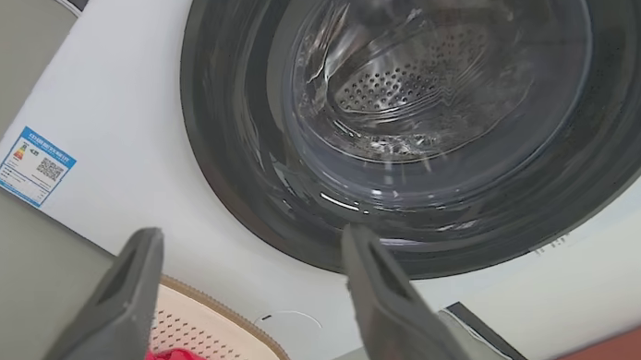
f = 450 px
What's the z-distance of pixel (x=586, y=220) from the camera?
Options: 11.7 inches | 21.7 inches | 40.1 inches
21.7 inches
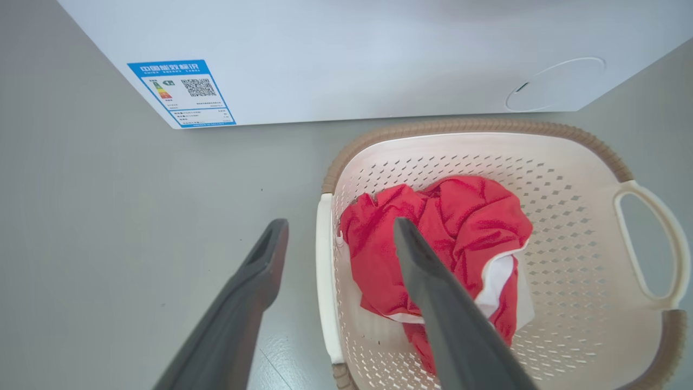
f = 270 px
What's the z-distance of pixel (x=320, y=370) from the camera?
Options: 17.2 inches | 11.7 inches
11.7 inches
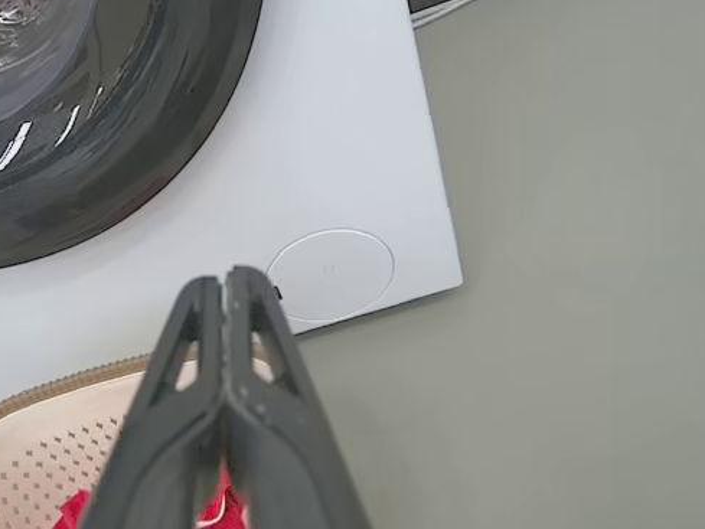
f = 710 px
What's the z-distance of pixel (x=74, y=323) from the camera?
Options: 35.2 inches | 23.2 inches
23.2 inches
